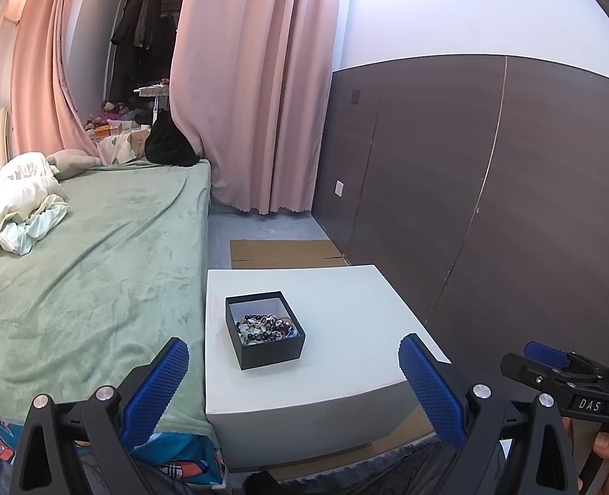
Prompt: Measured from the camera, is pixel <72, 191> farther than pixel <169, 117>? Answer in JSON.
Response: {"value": false}

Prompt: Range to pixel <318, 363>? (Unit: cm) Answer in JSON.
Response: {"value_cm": 42.0}

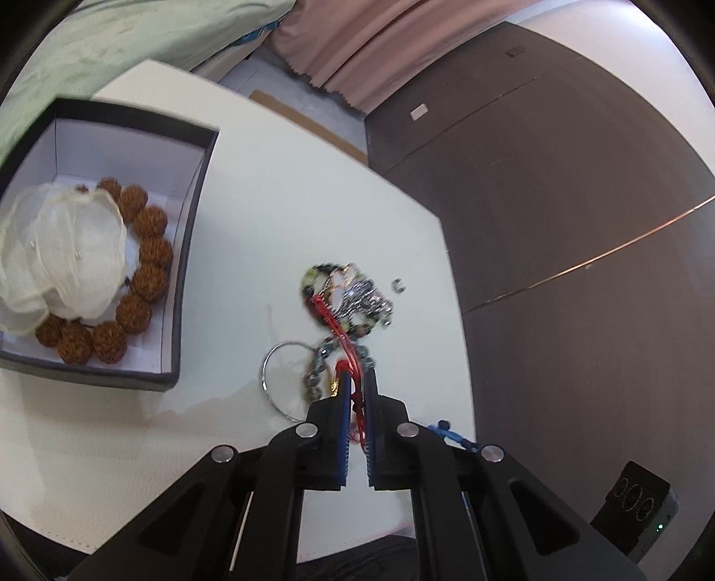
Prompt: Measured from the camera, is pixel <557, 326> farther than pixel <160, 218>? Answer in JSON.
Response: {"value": true}

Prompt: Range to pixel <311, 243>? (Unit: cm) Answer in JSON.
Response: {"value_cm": 20.2}

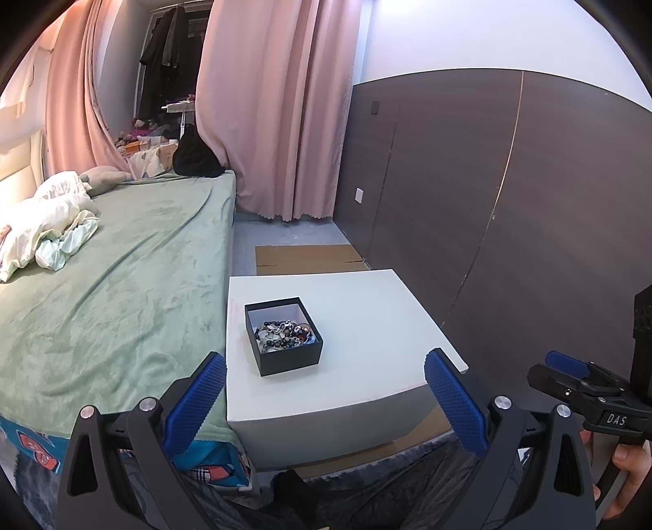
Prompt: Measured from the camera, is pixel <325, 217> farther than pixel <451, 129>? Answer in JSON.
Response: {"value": true}

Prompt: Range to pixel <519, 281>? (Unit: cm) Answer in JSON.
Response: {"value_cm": 60.6}

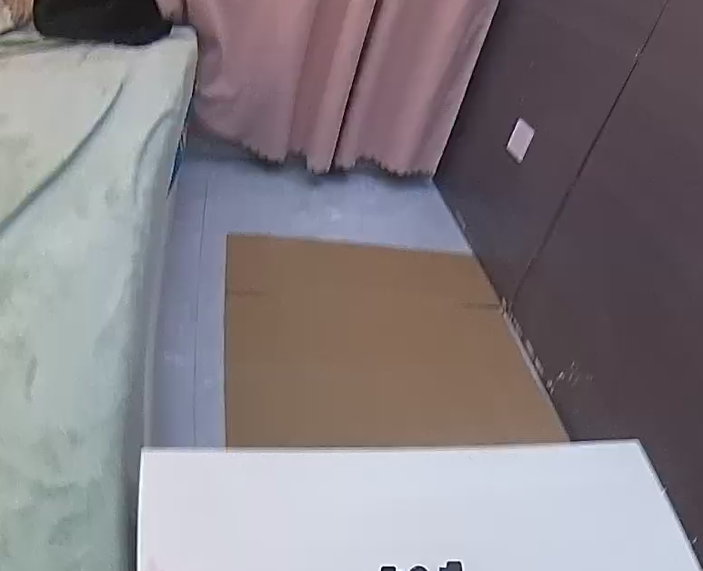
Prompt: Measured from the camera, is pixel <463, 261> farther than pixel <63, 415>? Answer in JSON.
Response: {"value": true}

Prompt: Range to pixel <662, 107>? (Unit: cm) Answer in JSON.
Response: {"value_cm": 91.8}

